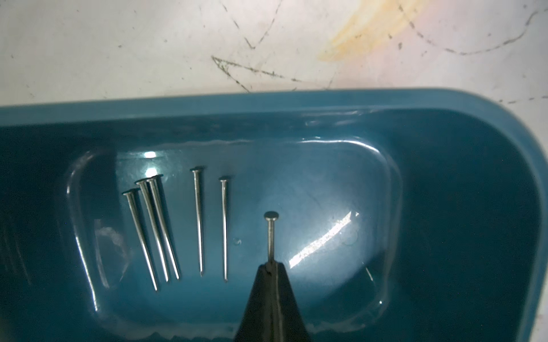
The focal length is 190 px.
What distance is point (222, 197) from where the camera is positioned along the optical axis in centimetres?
12.7

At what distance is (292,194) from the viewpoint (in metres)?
0.127

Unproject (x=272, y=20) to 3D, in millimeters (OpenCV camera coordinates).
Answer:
(1, -80, 111)

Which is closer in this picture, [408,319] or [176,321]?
[408,319]

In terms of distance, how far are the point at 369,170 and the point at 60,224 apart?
199 millimetres

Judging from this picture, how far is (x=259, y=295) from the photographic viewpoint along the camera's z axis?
73 mm

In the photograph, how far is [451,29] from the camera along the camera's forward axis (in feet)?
0.369

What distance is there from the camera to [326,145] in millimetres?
121

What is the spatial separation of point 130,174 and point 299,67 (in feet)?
0.404

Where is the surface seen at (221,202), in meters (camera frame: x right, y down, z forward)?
(-0.033, 0.022, 0.128)

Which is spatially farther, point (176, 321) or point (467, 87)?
point (176, 321)

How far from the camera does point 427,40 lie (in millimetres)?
113

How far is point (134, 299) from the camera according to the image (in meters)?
0.141

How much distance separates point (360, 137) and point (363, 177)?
0.025m

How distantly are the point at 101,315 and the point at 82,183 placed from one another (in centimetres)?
9.1

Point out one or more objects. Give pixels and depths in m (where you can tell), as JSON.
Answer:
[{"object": "storage box", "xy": [445, 98], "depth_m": 0.056}, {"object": "sixth nail", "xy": [270, 236]}, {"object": "nails", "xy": [199, 221], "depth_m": 0.129}]

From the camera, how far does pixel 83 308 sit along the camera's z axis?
0.430ft
